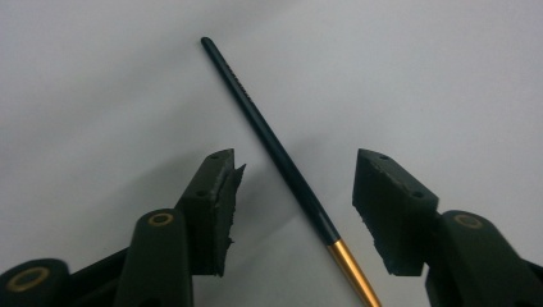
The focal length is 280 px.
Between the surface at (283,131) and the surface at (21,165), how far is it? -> That's roughly 11.3cm.
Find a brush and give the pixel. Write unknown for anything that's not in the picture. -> (282,164)
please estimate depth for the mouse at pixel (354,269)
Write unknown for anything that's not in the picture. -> unknown
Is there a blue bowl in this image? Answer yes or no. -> No
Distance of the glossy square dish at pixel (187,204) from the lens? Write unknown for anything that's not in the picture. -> unknown
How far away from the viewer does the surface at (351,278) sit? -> I'd say 12.6cm.
